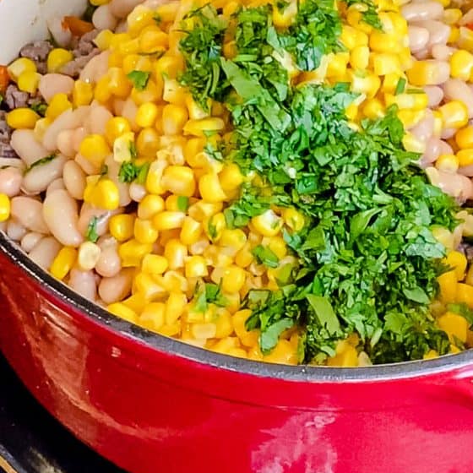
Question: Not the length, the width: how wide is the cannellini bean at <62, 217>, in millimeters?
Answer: Roughly 9mm.

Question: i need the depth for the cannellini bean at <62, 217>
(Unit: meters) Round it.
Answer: It's 0.42m away.

